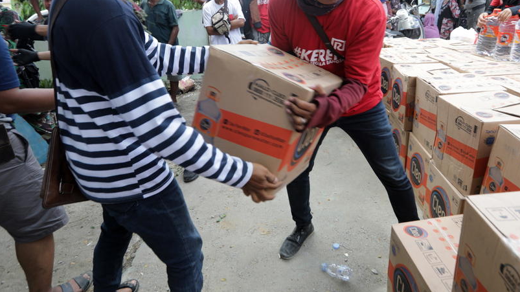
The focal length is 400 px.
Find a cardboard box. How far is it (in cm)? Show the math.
Position in the image: (260, 104)
Opposite edges: (216, 46), (303, 170)
Size in the image = sqrt((303 - 216)^2 + (170 - 46)^2) = 151 px
Physical size: about 51.1 cm
Depth = focal length * physical size / size in the image = 400 * 51.1 / 151 = 135.4 cm
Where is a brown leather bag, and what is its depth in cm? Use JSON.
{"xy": [57, 157], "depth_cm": 136.2}
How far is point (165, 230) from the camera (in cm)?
132.5
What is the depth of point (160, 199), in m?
1.310
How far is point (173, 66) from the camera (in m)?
1.552
